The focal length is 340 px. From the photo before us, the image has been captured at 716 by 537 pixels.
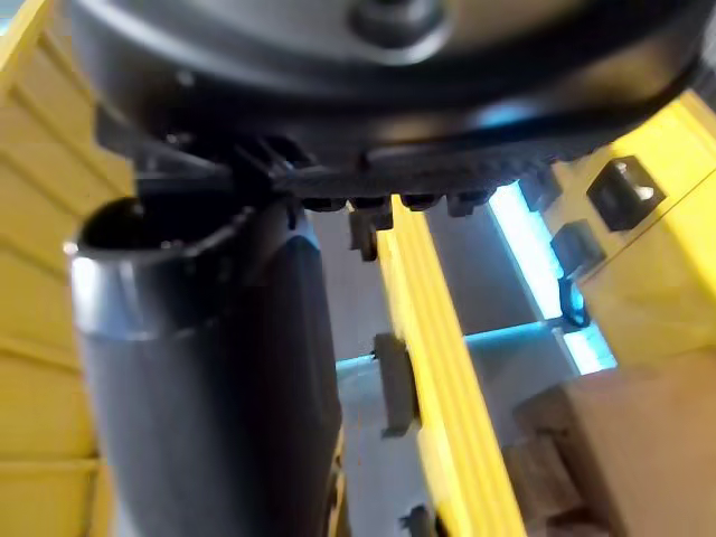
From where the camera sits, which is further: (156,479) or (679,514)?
(679,514)

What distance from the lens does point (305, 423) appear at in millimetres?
62

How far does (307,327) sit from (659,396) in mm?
618

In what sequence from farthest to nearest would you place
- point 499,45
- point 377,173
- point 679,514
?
point 679,514 > point 377,173 > point 499,45

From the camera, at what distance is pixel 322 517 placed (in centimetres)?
6.8

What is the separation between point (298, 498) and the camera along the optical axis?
2.43 inches

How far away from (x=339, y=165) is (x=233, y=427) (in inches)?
1.82

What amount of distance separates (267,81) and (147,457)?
0.053 meters

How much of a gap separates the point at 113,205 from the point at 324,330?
4.2cm

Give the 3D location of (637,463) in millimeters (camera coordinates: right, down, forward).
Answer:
(354, 247, 443)

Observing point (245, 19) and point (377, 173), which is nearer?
point (245, 19)

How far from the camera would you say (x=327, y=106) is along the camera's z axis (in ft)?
0.157

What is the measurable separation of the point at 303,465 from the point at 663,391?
24.44 inches

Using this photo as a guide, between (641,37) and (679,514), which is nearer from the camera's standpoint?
(641,37)

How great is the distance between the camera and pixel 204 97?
0.047 meters

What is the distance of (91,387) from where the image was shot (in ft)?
0.154

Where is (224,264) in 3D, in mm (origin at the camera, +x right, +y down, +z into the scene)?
(-19, -1, 45)

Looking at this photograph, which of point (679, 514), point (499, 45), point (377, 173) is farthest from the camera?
point (679, 514)

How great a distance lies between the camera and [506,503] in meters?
0.268

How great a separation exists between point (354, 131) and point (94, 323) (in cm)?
4.4

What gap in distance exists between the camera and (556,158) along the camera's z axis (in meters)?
0.061

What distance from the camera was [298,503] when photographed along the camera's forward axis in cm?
6.2

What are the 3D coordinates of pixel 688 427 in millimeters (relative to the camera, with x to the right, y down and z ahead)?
(444, 211, 463)
